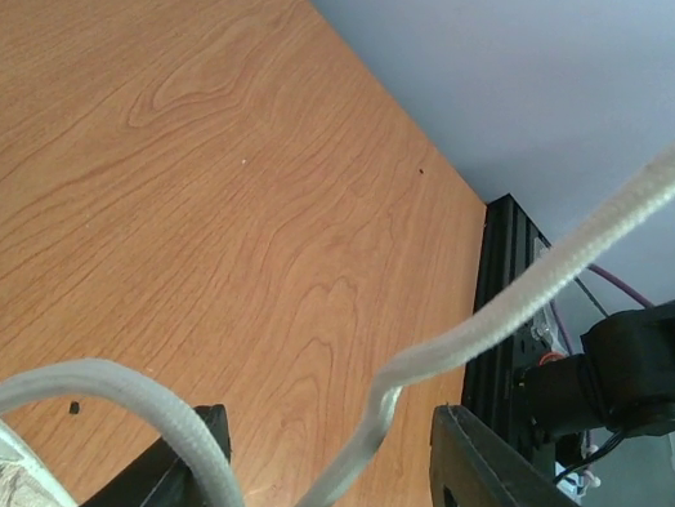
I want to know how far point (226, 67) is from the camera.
It's about 38.6 cm away.

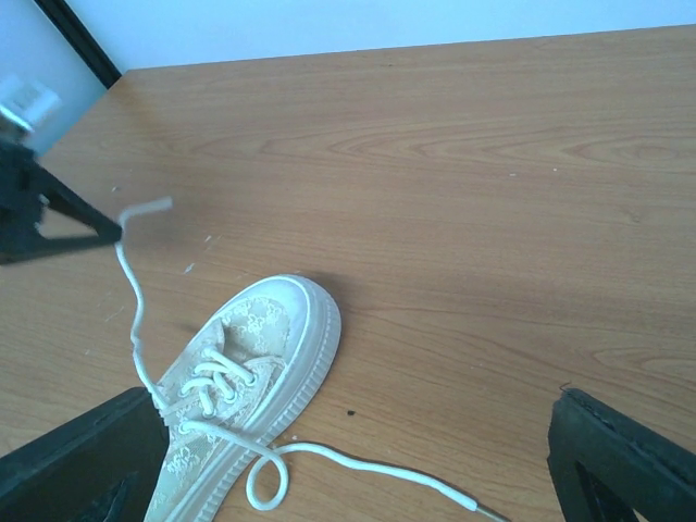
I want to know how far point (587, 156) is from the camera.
It's about 37.3 cm away.

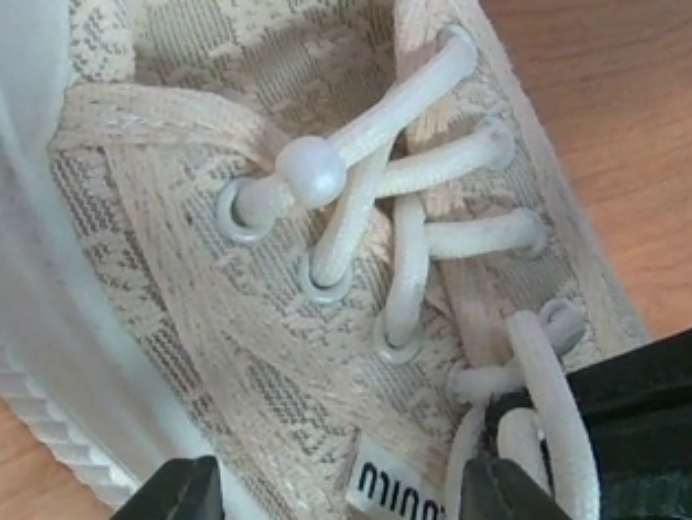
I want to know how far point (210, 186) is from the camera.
It's about 11.3 cm away.

